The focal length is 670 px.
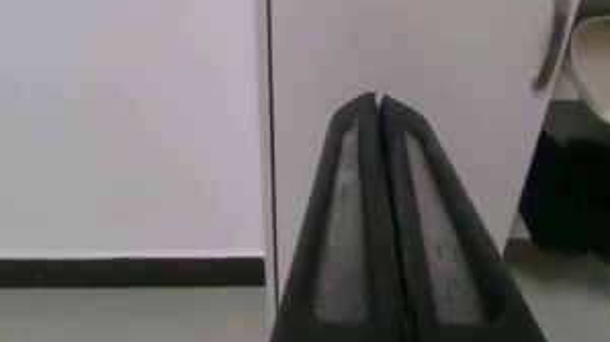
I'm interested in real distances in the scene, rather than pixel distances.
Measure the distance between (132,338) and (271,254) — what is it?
49.0 centimetres

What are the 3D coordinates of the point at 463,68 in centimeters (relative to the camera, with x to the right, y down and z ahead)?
(12.5, -8.2, 52.5)

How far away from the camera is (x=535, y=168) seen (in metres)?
0.819

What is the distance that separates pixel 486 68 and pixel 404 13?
0.088m

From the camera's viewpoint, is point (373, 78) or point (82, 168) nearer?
point (373, 78)

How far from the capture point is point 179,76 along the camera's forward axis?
0.843m

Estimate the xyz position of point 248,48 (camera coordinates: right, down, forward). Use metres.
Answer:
(-0.069, -0.151, 0.819)

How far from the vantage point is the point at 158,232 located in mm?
1036

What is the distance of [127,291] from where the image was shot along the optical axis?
1.107 meters

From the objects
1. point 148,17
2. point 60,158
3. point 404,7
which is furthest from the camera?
point 60,158

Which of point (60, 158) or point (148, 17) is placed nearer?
point (148, 17)

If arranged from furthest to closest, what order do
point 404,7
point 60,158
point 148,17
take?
point 60,158, point 148,17, point 404,7

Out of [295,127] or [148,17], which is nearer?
[295,127]

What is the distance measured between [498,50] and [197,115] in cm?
47.3

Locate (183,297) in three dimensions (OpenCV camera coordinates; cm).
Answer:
(-19.7, 20.4, 109.8)

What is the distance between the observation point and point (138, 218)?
3.326ft

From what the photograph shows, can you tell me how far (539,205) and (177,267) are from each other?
0.573 m

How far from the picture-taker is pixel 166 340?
1.047m

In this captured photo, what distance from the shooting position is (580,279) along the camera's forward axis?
977mm

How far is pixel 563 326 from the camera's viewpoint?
92.3 cm

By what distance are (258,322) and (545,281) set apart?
0.441m

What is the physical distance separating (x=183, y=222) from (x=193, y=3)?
14.67 inches

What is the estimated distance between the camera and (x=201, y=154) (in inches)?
36.67
